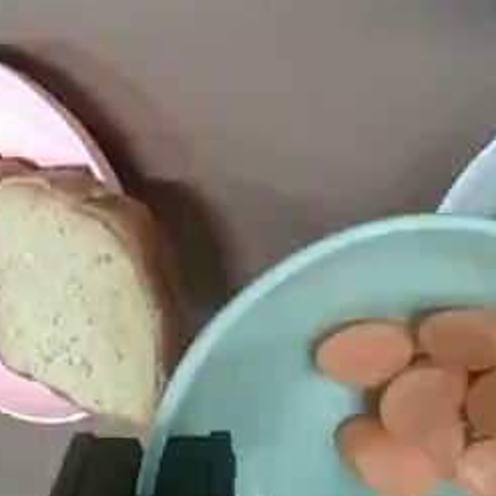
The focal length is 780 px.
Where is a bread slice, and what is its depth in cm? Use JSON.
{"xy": [77, 270], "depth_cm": 32.5}
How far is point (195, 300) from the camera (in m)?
0.359
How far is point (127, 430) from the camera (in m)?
0.419
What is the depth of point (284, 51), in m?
0.290
